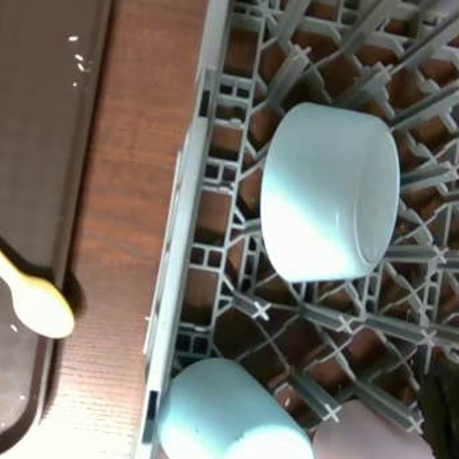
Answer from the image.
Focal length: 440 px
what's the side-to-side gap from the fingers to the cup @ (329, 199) 70 millimetres to the right
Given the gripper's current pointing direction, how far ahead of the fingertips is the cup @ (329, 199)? 152 millimetres
